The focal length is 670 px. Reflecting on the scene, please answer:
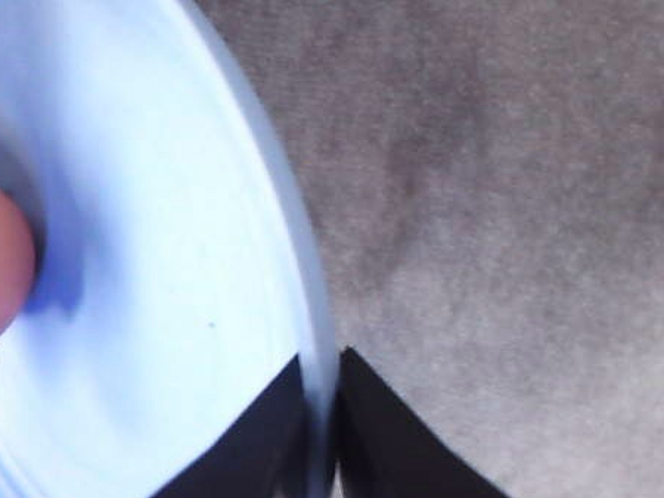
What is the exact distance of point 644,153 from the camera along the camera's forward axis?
0.583 feet

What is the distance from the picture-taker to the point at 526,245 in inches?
7.71

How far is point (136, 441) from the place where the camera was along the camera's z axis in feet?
0.56

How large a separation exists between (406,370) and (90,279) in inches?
4.02

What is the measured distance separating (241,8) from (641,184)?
158mm

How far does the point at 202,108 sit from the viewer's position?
0.13 meters

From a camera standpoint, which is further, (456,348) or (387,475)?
(456,348)

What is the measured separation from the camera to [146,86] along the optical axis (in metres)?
0.14

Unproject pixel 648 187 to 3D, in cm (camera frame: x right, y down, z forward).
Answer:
(8.3, -1.6, 17.7)

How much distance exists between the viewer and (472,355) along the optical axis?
0.676 feet

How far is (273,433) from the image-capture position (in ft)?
0.30

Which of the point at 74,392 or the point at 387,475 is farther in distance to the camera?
the point at 74,392

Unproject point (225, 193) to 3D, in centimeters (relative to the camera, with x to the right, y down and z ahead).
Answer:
(-2.2, -1.1, 13.3)

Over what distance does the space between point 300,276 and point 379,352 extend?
0.427ft

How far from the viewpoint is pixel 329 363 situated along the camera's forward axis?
0.10m

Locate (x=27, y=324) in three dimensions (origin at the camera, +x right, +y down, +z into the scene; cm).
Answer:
(-8.9, 2.2, 19.7)

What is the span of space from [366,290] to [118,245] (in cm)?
9.0

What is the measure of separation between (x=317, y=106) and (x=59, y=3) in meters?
0.11

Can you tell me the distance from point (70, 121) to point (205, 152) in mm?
48

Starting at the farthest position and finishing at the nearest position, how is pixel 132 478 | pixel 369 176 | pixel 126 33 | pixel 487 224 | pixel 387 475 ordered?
pixel 369 176
pixel 487 224
pixel 132 478
pixel 126 33
pixel 387 475

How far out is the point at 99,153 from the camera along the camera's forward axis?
158mm

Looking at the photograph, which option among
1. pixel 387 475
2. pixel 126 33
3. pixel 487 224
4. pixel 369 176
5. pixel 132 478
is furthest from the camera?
pixel 369 176

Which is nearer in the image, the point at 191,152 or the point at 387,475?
the point at 387,475
